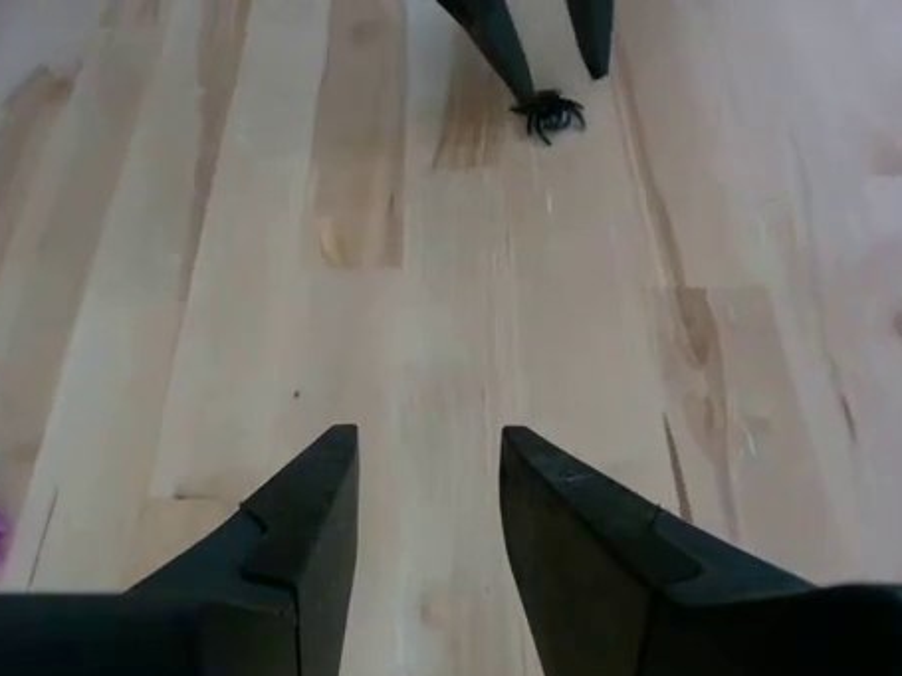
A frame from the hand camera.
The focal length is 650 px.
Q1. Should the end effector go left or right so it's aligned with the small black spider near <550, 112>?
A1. Right

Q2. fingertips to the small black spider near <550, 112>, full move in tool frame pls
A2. 6.4 cm right, 5.7 cm up, 20.6 cm forward

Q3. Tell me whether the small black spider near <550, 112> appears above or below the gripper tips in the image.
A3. Above

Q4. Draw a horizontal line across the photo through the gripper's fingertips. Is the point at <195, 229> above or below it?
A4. Above

